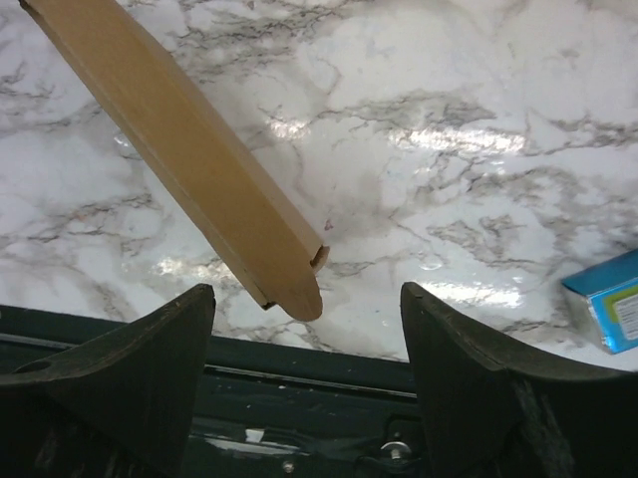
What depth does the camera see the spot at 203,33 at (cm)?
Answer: 30.9
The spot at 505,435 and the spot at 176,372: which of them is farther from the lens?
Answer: spot at 176,372
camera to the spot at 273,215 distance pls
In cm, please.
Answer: 18.5
